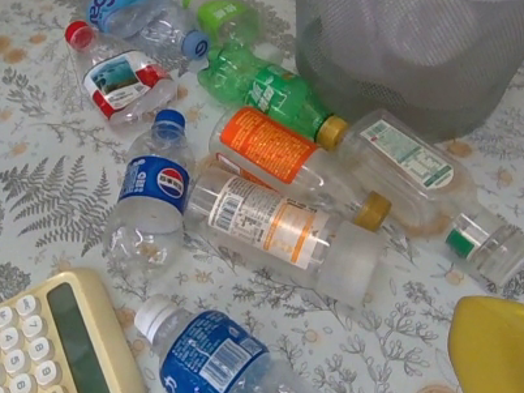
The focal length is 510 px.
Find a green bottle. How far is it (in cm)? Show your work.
Position in the image: (237, 78)
Endpoints: (208, 62), (345, 130)
Apparent size = √((345 - 208)² + (130 - 62)²) = 153 px
Actual size ≈ 15.5 cm
Distance = focal length × actual size / apparent size = 510 × 15.5 / 153 = 51.7 cm
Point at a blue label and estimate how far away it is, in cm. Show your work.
Position in the image: (215, 350)
Endpoints: (175, 343), (232, 384)
Apparent size = √((232 - 175)² + (384 - 343)²) = 70 px
Actual size ≈ 4.3 cm
Distance = focal length × actual size / apparent size = 510 × 4.3 / 70 = 31.3 cm
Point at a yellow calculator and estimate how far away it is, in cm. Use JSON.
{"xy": [41, 367], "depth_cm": 35.8}
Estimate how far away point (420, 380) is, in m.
0.352
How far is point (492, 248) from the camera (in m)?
0.366
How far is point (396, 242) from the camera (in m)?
0.423
